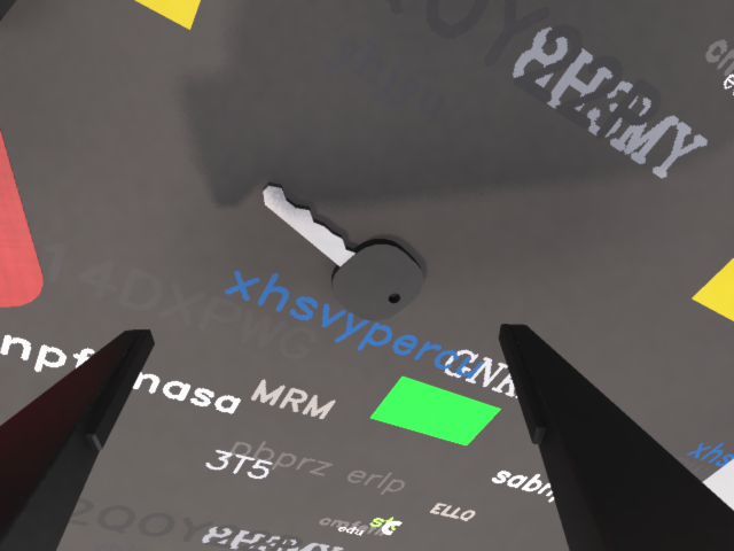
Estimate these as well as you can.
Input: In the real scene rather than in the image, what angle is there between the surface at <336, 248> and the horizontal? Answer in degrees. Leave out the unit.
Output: 1
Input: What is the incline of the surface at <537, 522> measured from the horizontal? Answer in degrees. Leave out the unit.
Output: 0
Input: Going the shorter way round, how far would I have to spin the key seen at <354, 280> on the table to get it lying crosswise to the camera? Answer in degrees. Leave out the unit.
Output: 48
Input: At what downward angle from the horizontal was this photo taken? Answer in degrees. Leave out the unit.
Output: 56
